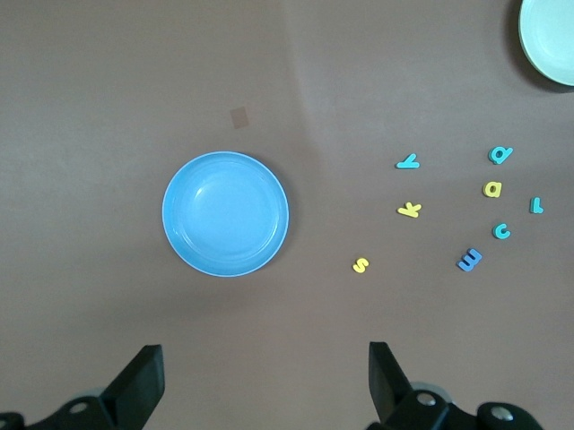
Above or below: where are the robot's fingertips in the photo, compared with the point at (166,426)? above
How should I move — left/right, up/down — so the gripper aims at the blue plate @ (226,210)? left: 0.092 meters and up: 0.042 meters
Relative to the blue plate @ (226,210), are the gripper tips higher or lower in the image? lower
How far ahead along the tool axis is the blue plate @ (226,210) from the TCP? 0.399 meters
